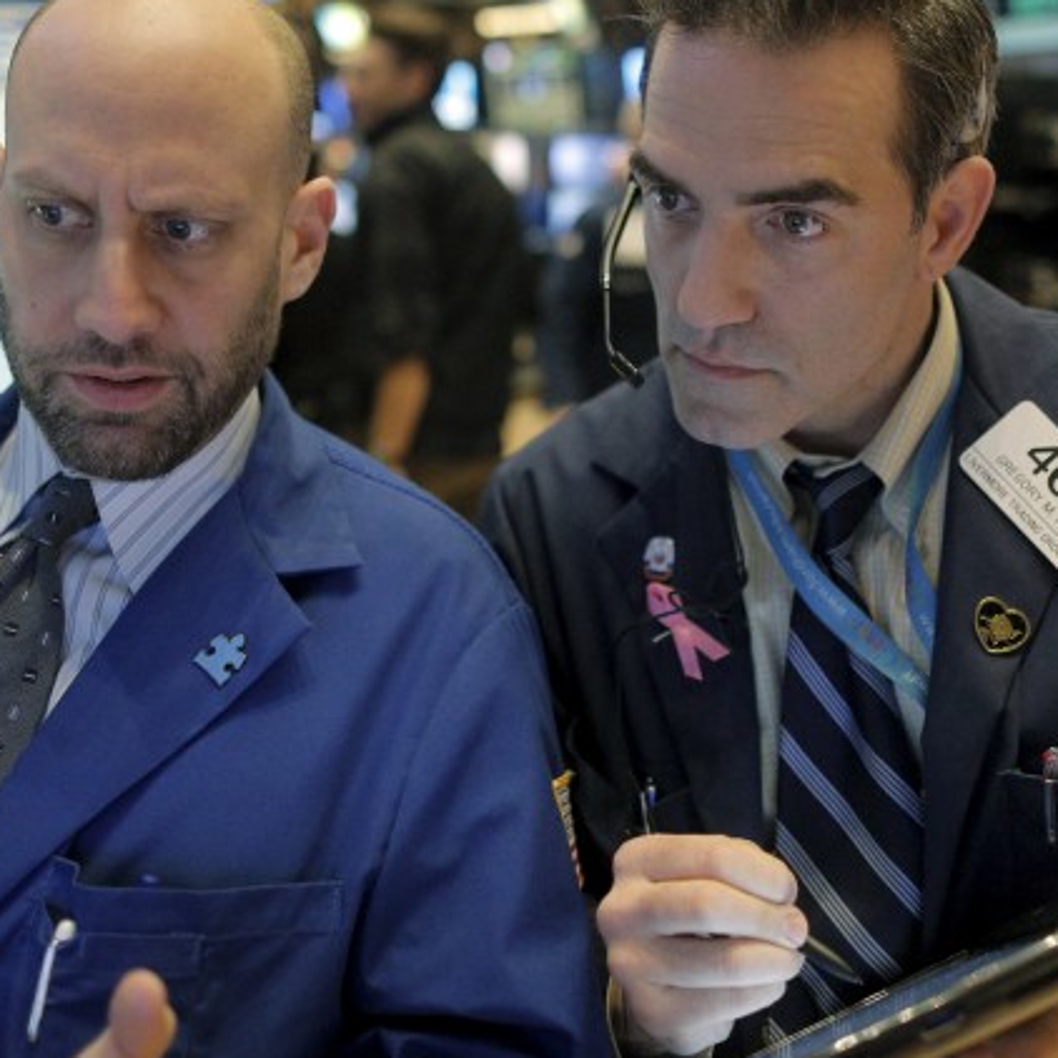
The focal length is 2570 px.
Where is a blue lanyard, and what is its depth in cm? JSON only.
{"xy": [831, 592], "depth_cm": 133.3}
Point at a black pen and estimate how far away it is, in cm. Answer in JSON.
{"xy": [808, 943], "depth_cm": 126.0}
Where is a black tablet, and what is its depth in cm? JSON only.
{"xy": [933, 1016], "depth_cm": 106.4}
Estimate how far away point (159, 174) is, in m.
1.227
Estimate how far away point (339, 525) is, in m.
1.278
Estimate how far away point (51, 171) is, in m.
1.234
